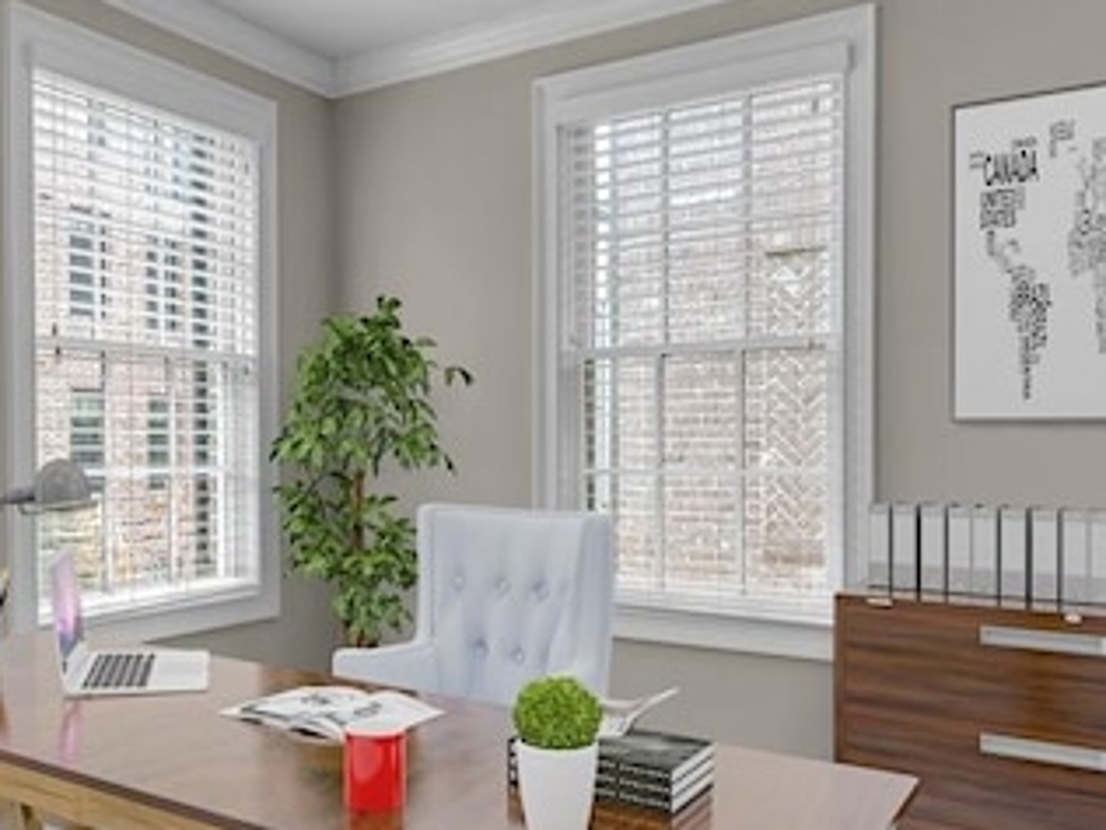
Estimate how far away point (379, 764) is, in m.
1.471
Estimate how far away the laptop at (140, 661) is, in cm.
224.0
